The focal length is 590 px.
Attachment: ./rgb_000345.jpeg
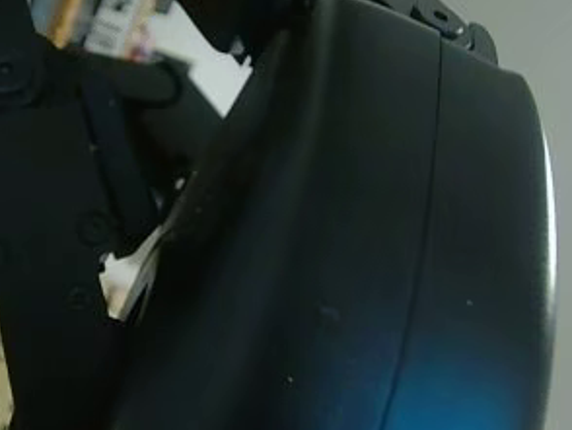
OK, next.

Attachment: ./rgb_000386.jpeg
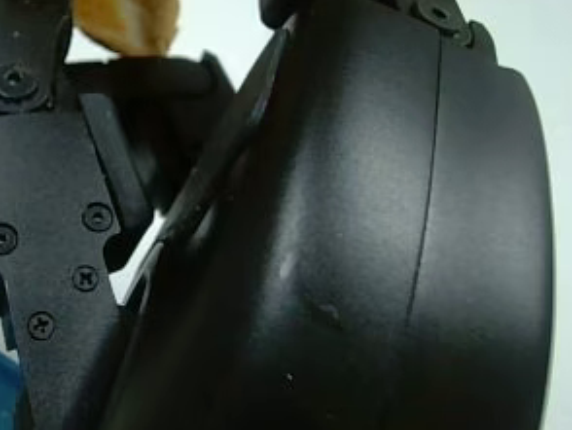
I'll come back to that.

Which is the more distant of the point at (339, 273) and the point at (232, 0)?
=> the point at (232, 0)
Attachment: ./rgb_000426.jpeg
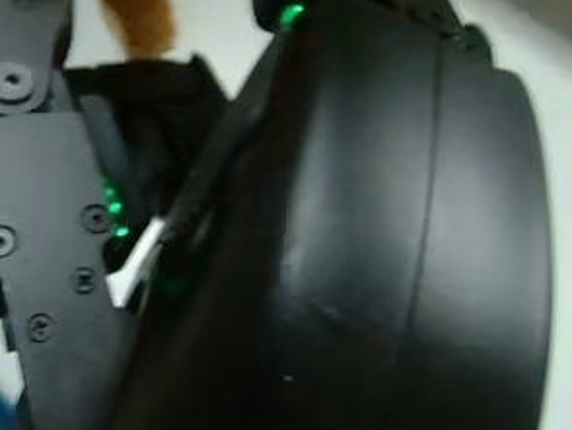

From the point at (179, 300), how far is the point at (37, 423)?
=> about 2.0 centimetres
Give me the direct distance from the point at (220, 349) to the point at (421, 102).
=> about 3.6 centimetres
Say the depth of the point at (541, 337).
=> about 6.5 centimetres
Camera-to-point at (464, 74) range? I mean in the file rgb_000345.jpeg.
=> about 7.8 centimetres
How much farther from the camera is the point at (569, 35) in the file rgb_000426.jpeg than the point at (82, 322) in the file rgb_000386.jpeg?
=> 250.1 centimetres
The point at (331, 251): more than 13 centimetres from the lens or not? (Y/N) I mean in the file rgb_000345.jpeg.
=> N
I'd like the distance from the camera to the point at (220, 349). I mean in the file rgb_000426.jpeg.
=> about 5.6 centimetres
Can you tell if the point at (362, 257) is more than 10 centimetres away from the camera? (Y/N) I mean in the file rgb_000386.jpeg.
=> N
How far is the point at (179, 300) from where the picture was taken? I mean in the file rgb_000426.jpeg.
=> about 6.2 centimetres
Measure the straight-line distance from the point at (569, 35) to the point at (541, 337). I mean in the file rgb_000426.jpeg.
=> about 281.7 centimetres
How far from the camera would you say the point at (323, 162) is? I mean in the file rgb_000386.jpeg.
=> about 6.4 centimetres
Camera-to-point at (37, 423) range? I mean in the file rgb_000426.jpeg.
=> about 6.1 centimetres
